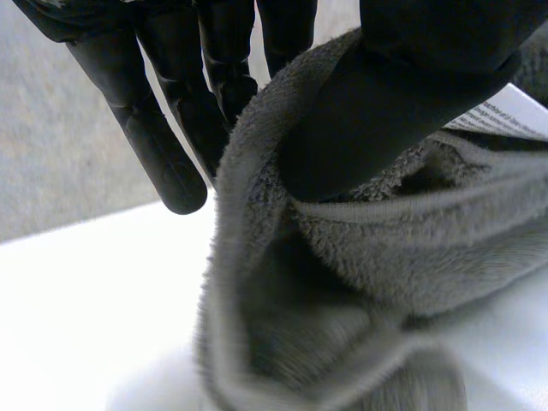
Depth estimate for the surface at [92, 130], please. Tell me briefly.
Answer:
The surface at [92, 130] sits about 58.2cm away.
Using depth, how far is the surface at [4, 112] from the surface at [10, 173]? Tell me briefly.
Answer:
The distance is about 9.6cm.
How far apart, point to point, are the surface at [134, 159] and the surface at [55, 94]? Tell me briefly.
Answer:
About 15.7cm apart.
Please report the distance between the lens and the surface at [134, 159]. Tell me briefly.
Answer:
Roughly 62.1cm.
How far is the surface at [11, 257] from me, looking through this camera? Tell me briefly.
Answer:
Roughly 48.3cm from the viewpoint.
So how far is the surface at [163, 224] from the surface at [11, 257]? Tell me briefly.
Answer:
It's about 22.0cm.
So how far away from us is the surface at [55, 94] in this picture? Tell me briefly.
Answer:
Roughly 54.7cm from the viewpoint.
